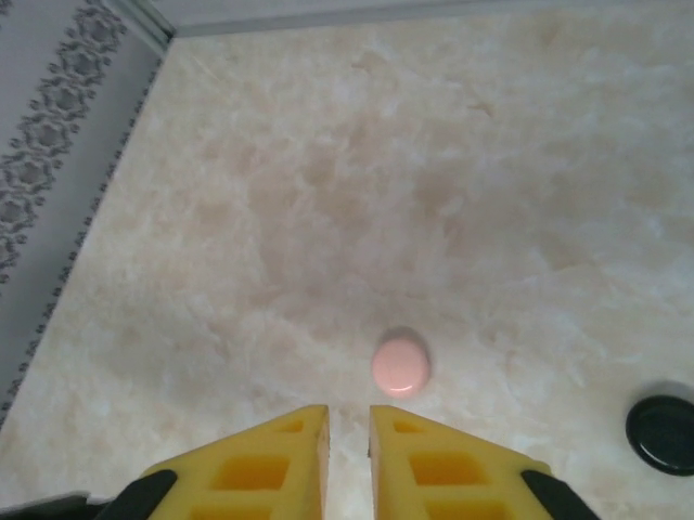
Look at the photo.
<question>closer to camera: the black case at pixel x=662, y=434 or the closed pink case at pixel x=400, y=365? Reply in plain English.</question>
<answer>Comparing how far the black case at pixel x=662, y=434 and the closed pink case at pixel x=400, y=365 are from the camera, the nearer is the black case.</answer>
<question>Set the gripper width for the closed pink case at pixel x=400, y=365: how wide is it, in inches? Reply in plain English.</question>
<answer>Edge to edge, the closed pink case at pixel x=400, y=365 spans 1.9 in.</answer>
